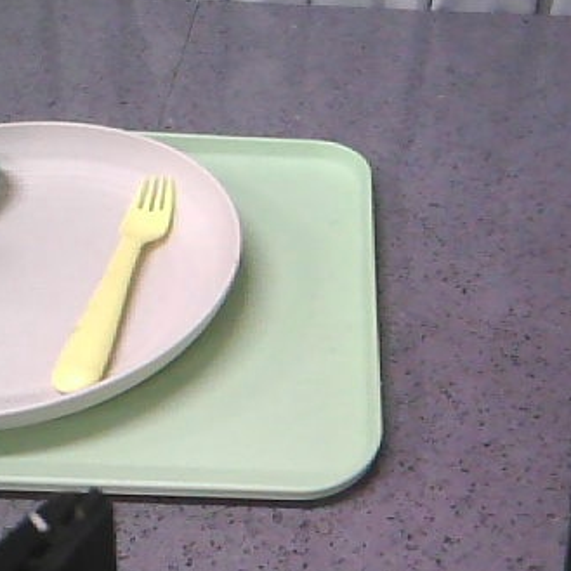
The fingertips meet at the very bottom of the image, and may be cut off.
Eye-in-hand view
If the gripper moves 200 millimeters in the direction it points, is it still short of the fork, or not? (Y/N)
Y
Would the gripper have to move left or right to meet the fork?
left
